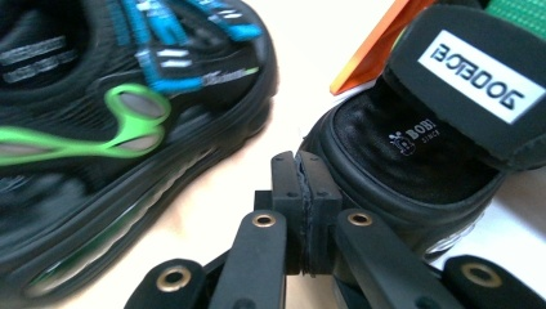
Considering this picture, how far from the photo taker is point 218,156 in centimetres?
14.3

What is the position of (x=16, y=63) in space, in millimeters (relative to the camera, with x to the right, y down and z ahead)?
(-97, -34, 105)

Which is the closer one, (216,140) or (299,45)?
(216,140)

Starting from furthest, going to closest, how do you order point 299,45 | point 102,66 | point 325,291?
point 299,45 > point 325,291 > point 102,66

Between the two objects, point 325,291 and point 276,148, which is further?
point 276,148

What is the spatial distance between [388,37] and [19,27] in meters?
0.165

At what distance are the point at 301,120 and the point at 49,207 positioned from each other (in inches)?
4.67

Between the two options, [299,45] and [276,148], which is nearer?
[276,148]

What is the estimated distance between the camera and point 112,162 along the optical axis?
10.0cm

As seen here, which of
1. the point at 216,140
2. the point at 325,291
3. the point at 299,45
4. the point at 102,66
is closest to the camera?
the point at 102,66

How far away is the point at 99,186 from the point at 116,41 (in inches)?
2.01

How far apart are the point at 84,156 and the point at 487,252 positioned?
0.157 meters

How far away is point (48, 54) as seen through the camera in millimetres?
113

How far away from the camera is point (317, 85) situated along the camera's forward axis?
0.189 metres

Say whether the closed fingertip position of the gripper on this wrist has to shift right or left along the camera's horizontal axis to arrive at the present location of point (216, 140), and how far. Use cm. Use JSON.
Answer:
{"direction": "left", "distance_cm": 3.6}

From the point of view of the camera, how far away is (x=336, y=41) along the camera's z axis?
0.733ft

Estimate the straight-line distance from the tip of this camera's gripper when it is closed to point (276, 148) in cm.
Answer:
4.4

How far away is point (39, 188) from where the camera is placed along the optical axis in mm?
99

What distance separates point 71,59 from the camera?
0.394ft

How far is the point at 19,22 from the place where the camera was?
104mm

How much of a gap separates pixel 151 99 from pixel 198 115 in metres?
0.030

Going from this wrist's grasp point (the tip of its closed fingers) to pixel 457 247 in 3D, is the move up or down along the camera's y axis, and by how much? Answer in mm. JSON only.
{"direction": "down", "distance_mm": 26}

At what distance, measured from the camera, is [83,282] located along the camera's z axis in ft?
0.345

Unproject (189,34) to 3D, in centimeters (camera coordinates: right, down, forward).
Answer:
(-3.2, -4.7, 11.0)

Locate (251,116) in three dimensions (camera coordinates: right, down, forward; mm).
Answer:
(-11, -20, 147)

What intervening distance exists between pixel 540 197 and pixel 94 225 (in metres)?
0.194

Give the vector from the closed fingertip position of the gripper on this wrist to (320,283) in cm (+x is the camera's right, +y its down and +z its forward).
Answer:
(0.9, 4.2, -0.9)
